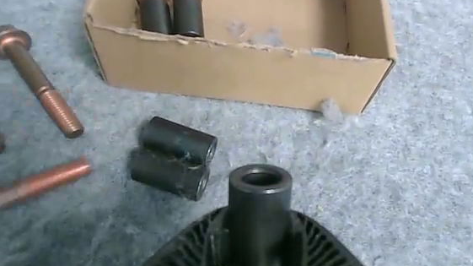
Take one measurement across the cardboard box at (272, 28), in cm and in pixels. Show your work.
Physical size ≈ 15.0 cm
Edges: (87, 28), (392, 28)
Size in pixels = 392 − 87 = 305 px
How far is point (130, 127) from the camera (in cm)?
20.1
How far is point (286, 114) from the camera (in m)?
0.225
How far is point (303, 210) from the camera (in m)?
0.195
